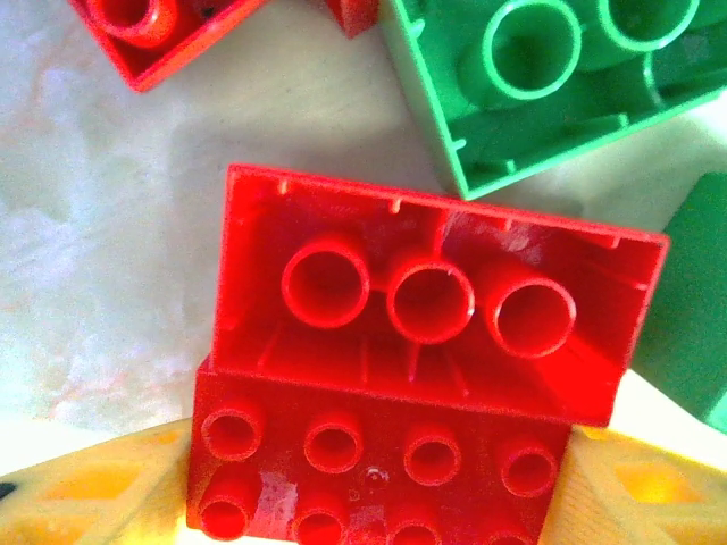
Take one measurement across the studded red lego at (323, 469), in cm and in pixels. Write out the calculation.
Physical size ~ 6.3 cm
Endpoints: (189, 445), (547, 510)
Size in pixels = sqrt((547 - 189)**2 + (510 - 445)**2) = 364 px
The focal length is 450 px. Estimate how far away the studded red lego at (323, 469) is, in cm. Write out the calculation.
Depth = focal length * physical size / size in pixels = 450 * 6.3 / 364 = 7.8 cm
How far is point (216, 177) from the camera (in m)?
0.084
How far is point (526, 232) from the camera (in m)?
0.079
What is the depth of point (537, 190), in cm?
8.4
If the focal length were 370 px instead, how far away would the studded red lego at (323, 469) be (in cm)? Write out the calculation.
Depth = focal length * physical size / size in pixels = 370 * 6.3 / 364 = 6.4 cm
